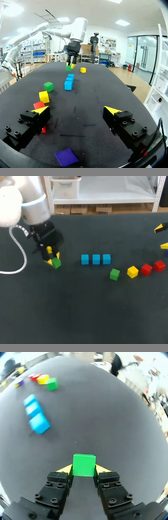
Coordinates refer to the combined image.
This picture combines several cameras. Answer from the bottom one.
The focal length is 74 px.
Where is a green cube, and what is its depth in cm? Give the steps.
Location: (84, 464)
Edges: (72, 464), (95, 466)
Size in pixels = sqrt((95 - 72)^2 + (466 - 464)^2) = 23 px
Real size: about 3.2 cm
Distance from the camera = focal length * real size / size in pixels = 74 * 3.2 / 23 = 10.3 cm
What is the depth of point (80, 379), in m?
0.202
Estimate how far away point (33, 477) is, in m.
0.130
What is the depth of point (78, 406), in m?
0.172
